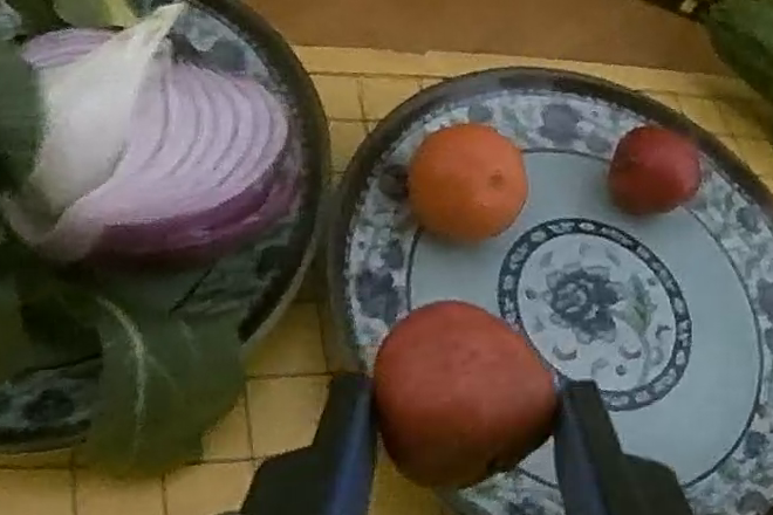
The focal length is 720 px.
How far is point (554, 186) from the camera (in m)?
0.245
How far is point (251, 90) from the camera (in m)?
0.175
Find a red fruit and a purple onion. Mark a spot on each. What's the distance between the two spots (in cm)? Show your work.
Red fruit: at (463, 393), depth ≈ 10.6 cm
Purple onion: at (185, 165), depth ≈ 15.2 cm
Offset in the image plane ≈ 7.2 cm
Depth offset = 15.2 - 10.6 = 4.6 cm
Distance = √(offset in the image plane² + depth offset²) = √(7.2² + 4.6²) = 8.5 cm
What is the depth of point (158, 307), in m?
0.160
